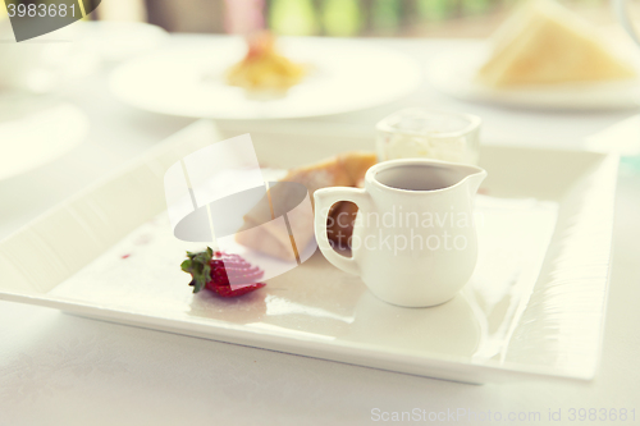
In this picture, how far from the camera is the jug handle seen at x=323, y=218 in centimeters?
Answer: 41.8 cm
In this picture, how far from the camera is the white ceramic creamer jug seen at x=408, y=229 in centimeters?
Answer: 39.9 cm
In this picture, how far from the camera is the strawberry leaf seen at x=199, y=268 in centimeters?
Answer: 42.1 cm
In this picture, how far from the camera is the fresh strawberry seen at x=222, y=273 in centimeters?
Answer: 42.2 cm
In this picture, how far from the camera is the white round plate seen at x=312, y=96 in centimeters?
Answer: 71.8 cm
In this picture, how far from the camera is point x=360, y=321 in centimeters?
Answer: 40.6 cm
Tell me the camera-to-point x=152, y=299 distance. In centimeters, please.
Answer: 43.0 cm
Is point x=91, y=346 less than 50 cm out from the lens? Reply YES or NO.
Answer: YES
